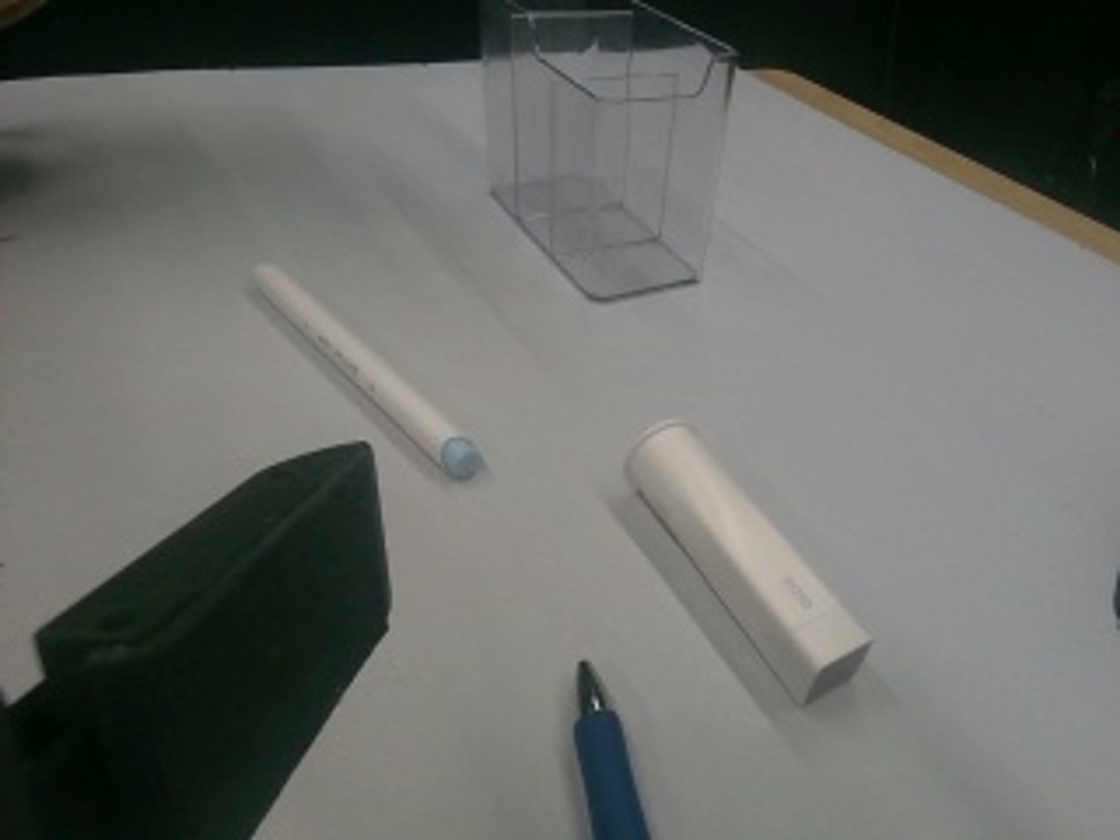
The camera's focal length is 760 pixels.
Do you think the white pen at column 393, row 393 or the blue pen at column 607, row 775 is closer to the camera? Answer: The blue pen is closer to the camera.
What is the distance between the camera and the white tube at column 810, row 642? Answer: 18.5 centimetres, roughly.
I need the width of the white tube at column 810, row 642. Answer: Close to 2.3 centimetres.
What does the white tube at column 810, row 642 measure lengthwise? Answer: I make the white tube at column 810, row 642 about 8.9 centimetres.
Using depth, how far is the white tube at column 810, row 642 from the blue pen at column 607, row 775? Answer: Estimated: 5.7 centimetres.
